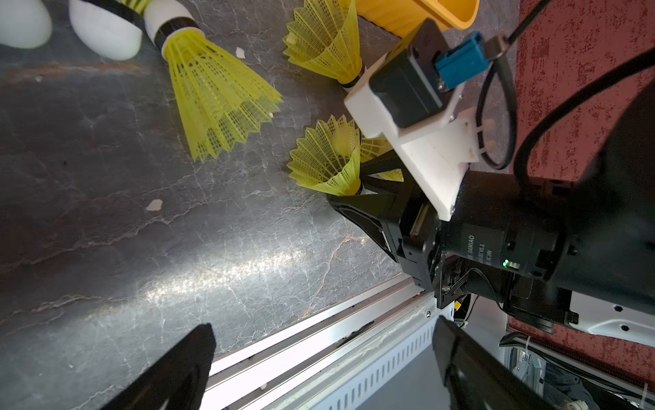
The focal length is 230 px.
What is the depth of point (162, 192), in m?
0.147
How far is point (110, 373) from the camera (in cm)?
13.8
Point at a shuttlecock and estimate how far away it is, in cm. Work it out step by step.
Position in the image: (324, 165)
Endpoints: (323, 121), (323, 192)
Apparent span = 192 - 121 = 71 px
Real span ≈ 6.2 cm
Depth = focal length × real span / apparent span = 230 × 6.2 / 71 = 20.1 cm
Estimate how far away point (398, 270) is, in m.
0.313
